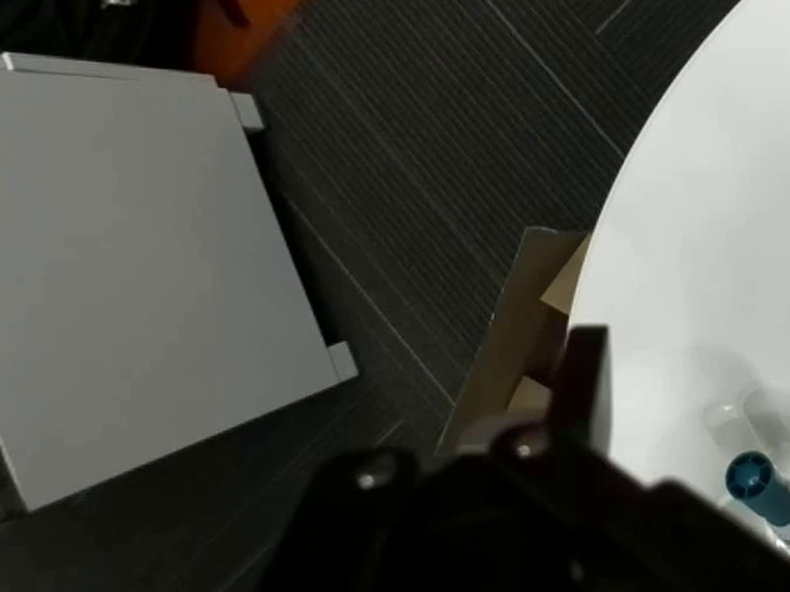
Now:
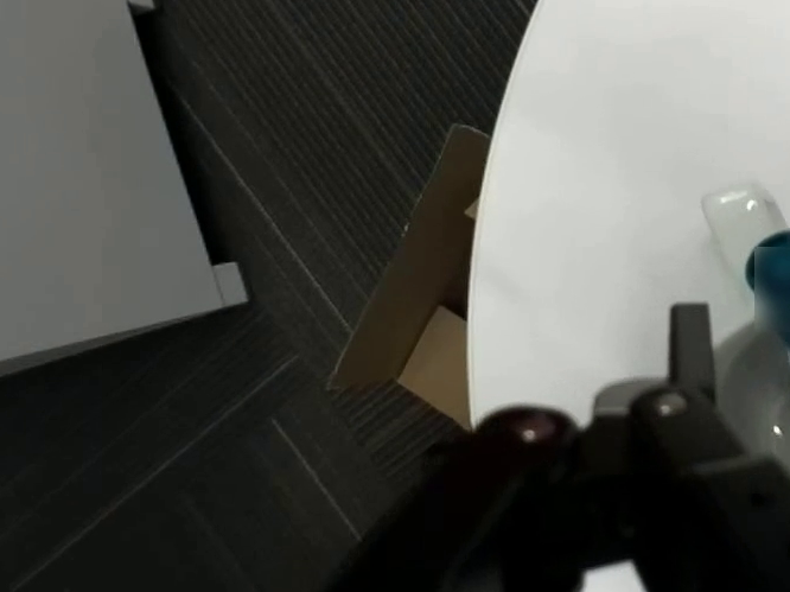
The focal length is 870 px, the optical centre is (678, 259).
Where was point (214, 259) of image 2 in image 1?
[328, 340]
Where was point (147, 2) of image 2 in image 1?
[258, 124]
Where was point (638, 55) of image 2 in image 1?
[665, 268]
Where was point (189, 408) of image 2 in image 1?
[313, 470]
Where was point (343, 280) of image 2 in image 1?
[438, 351]
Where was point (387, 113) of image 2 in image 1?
[466, 204]
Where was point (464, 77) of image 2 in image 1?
[530, 169]
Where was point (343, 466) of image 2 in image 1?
hidden
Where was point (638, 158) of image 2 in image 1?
[670, 339]
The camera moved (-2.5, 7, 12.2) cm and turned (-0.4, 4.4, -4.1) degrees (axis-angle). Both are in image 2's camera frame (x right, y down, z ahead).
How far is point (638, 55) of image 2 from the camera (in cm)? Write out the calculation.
Match in image 1: (665, 268)
Lens distortion: small
With the camera's turn undone = (665, 268) rotated by (0.4, -4.4, 4.1) degrees = (598, 259)
Shift in y = 259 - 55 = 204 px
Pixels from centre = 259 - 259 = 0 px
Depth = (focal length × move down - pixels from centre × move ahead) / shift = (870 × 7 - 0 × 12.2) / 204 = (6090 - 0) / 204 = 6090 / 204 = 29.9 cm
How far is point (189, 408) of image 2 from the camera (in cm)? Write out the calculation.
Match in image 1: (313, 470)
Lens distortion: small
With the camera's turn undone = (313, 470) rotated by (0.4, -4.4, 4.1) degrees = (218, 441)
Shift in y = 441 - 408 = 33 px
Pixels from centre = 441 - 259 = 182 px
Depth = (focal length × move down - pixels from centre × move ahead) / shift = (870 × 7 - 182 × 12.2) / 33 = (6090 - 2220.4) / 33 = 3869.6 / 33 = 117.3 cm
